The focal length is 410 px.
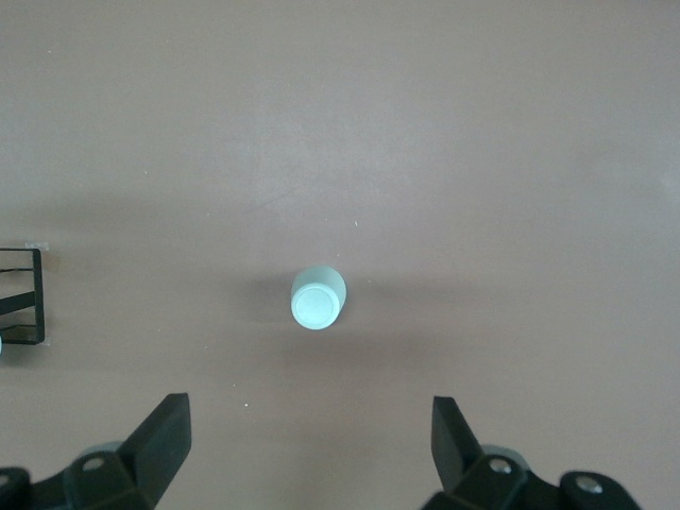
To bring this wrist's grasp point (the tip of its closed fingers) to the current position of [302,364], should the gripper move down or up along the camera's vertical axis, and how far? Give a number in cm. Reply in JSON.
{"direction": "down", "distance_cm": 9.1}

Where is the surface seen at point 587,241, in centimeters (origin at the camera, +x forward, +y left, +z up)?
(55.6, -33.3, 2.0)

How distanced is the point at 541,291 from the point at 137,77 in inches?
23.96

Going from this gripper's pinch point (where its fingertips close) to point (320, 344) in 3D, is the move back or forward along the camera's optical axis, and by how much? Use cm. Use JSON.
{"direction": "forward", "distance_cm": 40.7}

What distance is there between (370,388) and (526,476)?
49.5cm

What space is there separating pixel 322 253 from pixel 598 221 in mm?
377

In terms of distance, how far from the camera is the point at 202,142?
0.537 meters

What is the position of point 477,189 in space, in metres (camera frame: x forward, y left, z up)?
(0.547, -0.180, 0.089)

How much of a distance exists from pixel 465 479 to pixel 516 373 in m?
0.531

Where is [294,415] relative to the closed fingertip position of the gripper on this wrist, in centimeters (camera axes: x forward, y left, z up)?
(41.8, 5.7, -16.7)

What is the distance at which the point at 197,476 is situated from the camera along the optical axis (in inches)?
23.29

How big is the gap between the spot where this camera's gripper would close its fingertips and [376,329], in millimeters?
411

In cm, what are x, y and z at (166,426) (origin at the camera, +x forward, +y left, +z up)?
(12.8, 5.6, -5.3)

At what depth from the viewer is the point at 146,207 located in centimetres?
54.6

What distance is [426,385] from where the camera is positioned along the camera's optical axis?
0.579 m

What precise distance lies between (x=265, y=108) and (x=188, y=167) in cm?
12.7

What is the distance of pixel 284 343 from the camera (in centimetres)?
57.0

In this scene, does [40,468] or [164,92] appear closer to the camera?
[164,92]

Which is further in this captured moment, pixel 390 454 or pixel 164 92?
pixel 390 454

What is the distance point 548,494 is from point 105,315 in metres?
0.597

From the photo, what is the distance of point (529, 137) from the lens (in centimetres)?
54.0

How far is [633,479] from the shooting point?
0.598 meters

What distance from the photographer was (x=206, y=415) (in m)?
0.581

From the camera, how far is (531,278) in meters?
0.562

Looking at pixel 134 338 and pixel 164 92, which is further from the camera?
pixel 134 338
